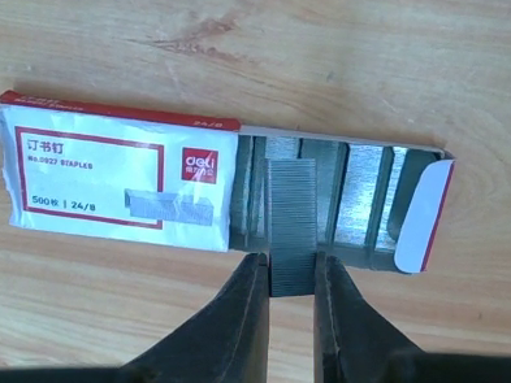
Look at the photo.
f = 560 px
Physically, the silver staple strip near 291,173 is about 1.4 in in length.
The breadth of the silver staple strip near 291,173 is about 0.5 in.
